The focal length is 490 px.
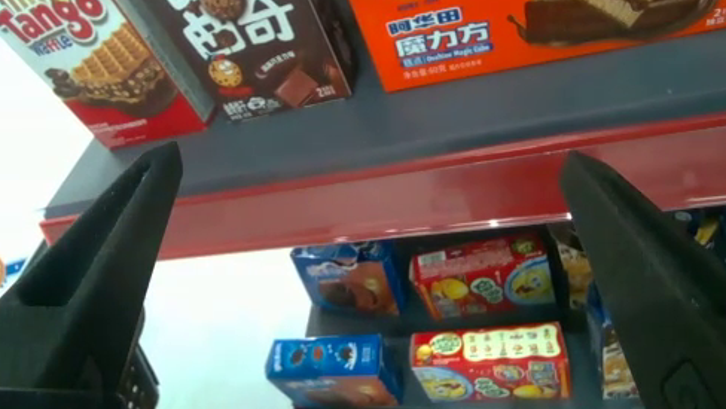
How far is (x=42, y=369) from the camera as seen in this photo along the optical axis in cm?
6.8

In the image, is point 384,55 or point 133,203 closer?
point 133,203

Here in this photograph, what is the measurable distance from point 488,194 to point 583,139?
47 millimetres

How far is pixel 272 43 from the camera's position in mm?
257

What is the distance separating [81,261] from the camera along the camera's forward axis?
8.9 centimetres

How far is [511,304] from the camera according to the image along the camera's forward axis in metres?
0.588

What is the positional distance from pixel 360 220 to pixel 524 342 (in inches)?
12.06

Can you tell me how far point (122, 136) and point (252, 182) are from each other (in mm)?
135

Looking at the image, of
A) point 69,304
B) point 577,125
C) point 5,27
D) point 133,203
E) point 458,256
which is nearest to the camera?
point 69,304

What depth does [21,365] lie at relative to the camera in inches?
2.69

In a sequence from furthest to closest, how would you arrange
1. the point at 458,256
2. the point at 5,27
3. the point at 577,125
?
the point at 458,256, the point at 5,27, the point at 577,125

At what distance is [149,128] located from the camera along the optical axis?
327 mm

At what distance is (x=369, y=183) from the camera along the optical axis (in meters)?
0.248

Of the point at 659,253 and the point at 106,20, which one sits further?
the point at 106,20

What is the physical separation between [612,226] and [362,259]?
0.500 metres

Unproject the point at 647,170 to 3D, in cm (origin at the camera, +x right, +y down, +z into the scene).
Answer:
(12.3, -1.5, 21.7)

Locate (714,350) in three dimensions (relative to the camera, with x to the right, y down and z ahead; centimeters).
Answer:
(5.4, 2.2, 7.8)

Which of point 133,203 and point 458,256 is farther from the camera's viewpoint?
point 458,256

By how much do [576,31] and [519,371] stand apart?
0.356 meters

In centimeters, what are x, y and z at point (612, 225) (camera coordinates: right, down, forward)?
(5.3, 0.4, 10.7)

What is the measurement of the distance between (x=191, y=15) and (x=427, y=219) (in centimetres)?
16.5

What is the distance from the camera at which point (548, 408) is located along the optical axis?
1.679 ft

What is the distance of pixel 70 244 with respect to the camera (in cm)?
9.0
